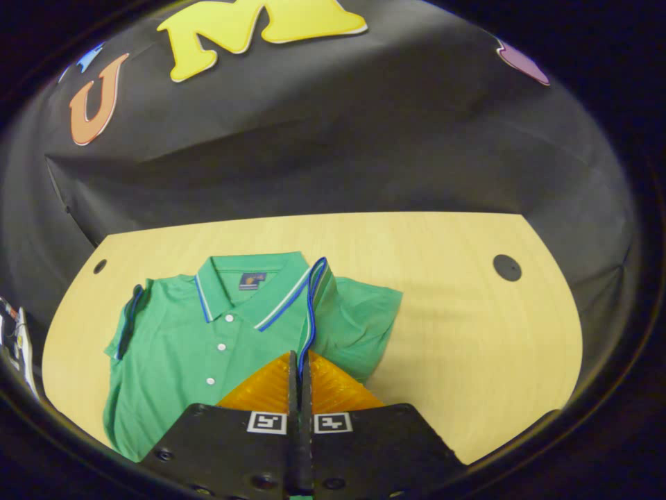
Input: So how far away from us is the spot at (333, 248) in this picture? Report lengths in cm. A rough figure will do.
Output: 32 cm
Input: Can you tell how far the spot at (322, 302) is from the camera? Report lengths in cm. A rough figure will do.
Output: 19 cm
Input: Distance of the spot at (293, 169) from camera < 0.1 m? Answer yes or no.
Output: no
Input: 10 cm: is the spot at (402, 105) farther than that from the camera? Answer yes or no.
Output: yes
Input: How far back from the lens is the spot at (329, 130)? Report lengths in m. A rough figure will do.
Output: 0.29 m
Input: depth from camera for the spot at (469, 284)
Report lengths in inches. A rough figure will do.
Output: 10 in
